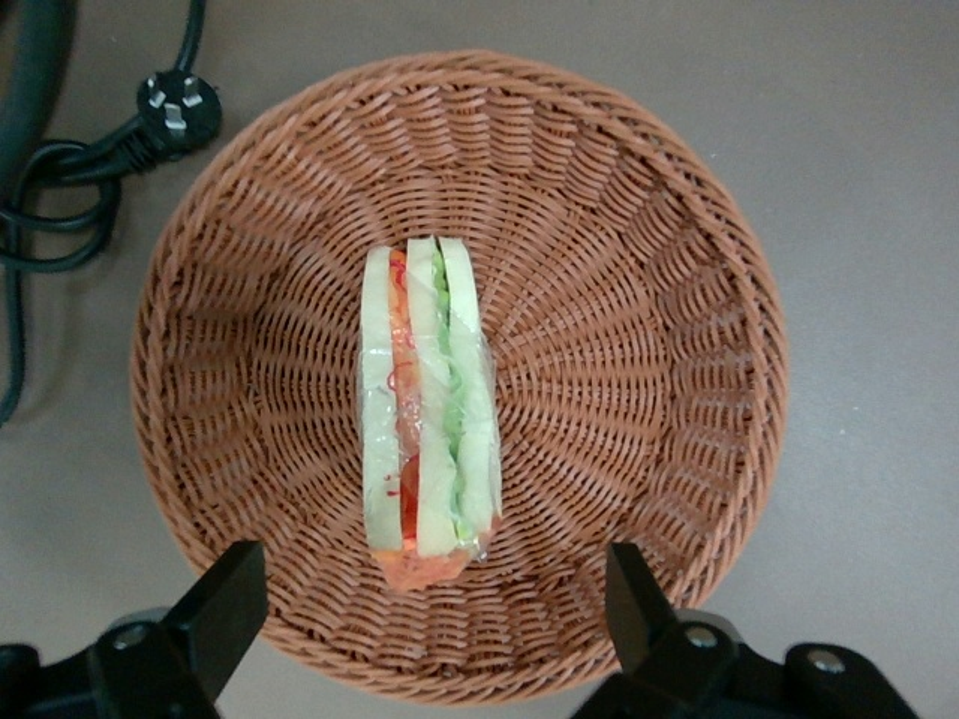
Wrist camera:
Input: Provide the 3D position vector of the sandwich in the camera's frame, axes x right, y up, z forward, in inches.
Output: (-0.8, -0.6, 8.5)
